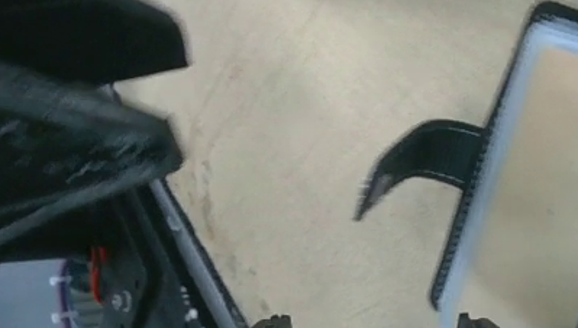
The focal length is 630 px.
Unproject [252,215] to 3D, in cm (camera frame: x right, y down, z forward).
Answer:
(-1.7, 2.5, 31.2)

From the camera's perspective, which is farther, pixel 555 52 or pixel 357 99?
pixel 357 99

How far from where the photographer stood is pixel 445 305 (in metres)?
0.185

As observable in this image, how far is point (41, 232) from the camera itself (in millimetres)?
423

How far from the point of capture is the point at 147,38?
0.594ft

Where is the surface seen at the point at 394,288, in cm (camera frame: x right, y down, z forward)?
(3.9, 4.6, 22.8)

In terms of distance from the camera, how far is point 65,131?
0.458ft

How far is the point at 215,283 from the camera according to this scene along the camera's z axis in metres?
0.343

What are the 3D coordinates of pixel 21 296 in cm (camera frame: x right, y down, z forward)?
(-25.7, 13.0, 64.9)

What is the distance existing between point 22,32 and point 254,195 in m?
0.151

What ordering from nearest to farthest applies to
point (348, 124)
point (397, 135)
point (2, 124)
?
point (2, 124), point (397, 135), point (348, 124)

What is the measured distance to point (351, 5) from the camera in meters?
0.250

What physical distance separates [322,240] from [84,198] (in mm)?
130

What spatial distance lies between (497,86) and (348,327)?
0.115 m

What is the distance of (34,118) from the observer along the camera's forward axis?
0.447 ft

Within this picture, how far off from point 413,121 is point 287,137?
0.080 metres

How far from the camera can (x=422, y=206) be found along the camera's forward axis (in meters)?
0.216

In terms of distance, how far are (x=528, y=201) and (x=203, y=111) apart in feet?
0.737

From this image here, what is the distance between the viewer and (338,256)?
0.256m

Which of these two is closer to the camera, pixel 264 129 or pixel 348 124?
pixel 348 124

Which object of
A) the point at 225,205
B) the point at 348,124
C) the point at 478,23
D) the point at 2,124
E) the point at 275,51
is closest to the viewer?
the point at 2,124

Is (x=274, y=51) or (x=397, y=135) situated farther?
(x=274, y=51)

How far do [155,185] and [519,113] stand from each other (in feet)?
0.924
